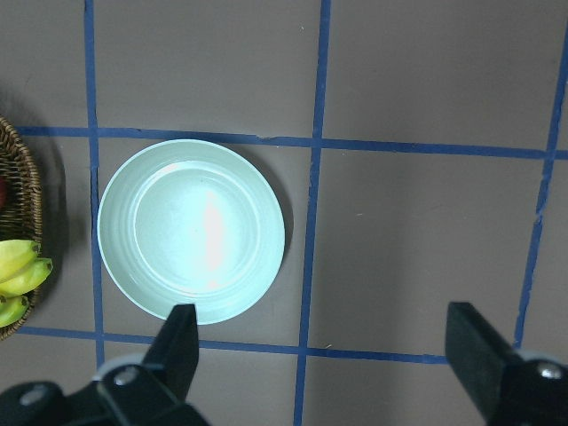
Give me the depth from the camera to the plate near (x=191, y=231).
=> roughly 448 mm
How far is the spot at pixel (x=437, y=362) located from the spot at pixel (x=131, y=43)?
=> roughly 478 mm
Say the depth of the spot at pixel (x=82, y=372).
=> roughly 496 mm
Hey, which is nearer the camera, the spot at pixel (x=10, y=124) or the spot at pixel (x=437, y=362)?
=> the spot at pixel (x=10, y=124)
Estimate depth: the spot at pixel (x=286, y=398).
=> roughly 489 mm
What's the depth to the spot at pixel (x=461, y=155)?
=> roughly 426 mm
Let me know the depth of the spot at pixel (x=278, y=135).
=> roughly 430 mm
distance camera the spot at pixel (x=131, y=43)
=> roughly 420 mm
